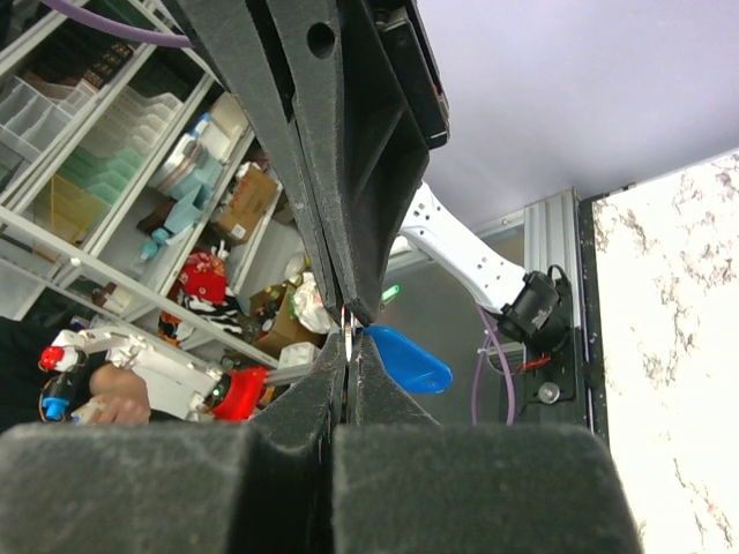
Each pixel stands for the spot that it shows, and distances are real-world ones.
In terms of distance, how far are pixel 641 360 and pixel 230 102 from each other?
8.591ft

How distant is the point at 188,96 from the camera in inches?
99.31

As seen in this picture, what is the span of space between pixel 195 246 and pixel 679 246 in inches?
82.00

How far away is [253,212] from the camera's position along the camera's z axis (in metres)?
2.489

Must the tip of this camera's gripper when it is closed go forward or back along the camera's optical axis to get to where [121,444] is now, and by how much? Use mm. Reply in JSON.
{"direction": "back", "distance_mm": 116}

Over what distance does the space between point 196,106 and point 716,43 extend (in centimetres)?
242.1

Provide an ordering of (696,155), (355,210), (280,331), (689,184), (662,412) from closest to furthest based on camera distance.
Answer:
(355,210), (662,412), (689,184), (696,155), (280,331)

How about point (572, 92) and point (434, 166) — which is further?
point (434, 166)

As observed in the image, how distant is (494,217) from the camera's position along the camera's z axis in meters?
0.907

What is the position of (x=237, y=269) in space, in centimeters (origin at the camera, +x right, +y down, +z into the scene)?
(-69.2, -5.1, 231.9)

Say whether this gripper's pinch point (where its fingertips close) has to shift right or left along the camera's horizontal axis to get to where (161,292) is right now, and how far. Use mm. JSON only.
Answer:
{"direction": "left", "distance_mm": 939}

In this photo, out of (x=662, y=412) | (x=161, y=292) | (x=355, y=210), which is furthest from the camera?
(x=161, y=292)

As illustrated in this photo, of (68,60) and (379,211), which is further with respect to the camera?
(68,60)

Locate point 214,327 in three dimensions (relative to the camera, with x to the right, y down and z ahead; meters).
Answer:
(-0.745, 0.224, 2.129)

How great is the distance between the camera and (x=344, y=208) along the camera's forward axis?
135 millimetres

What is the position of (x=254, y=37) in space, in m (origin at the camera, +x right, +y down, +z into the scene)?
(-0.035, -0.072, 0.133)

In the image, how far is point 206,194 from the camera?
2284 mm

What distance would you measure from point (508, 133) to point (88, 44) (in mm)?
2312

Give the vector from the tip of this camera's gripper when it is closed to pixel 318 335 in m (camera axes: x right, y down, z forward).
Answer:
(-0.277, 0.270, 2.212)

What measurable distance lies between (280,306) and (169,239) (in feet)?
2.132

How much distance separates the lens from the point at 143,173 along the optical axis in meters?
2.088

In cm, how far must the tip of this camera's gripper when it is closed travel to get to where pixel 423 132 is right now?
8.8

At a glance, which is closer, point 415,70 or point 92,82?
point 415,70

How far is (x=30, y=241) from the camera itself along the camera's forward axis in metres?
1.981

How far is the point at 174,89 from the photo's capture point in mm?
2488

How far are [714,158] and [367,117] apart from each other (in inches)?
28.06

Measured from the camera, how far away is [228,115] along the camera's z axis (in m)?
2.579
